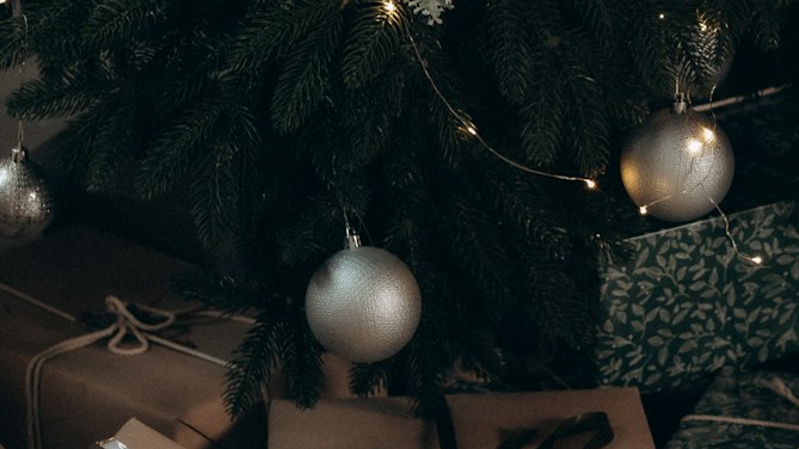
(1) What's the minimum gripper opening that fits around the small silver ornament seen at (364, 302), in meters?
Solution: I'd estimate 0.078 m.
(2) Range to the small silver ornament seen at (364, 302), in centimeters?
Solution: Close to 172.2 cm.
